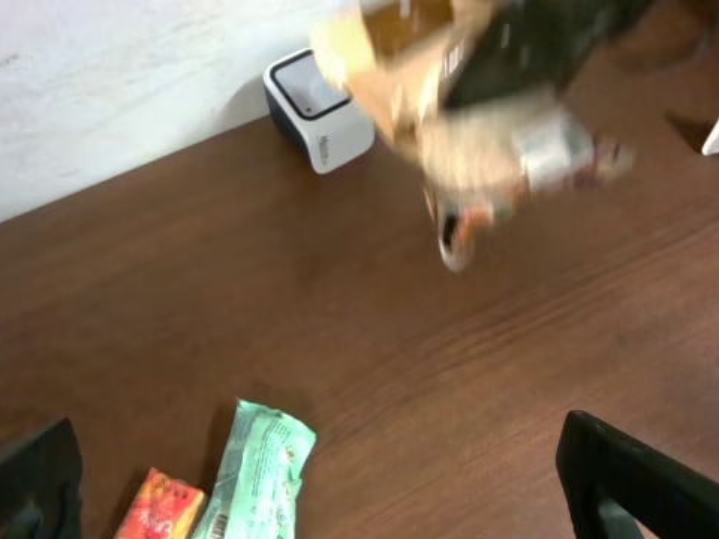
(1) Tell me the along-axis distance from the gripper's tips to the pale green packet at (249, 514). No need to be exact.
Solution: 16 centimeters
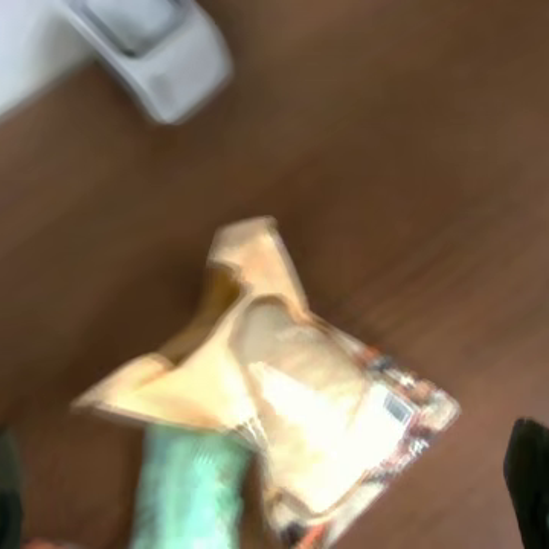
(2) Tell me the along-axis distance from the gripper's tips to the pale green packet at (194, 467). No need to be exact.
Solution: 15 centimeters
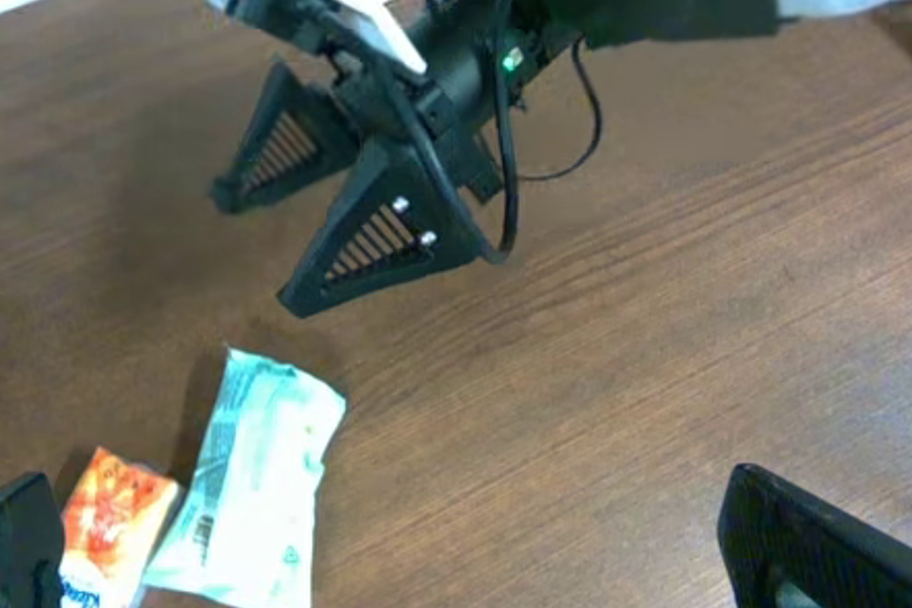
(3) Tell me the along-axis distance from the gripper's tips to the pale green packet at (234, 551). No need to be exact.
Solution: 16 centimeters
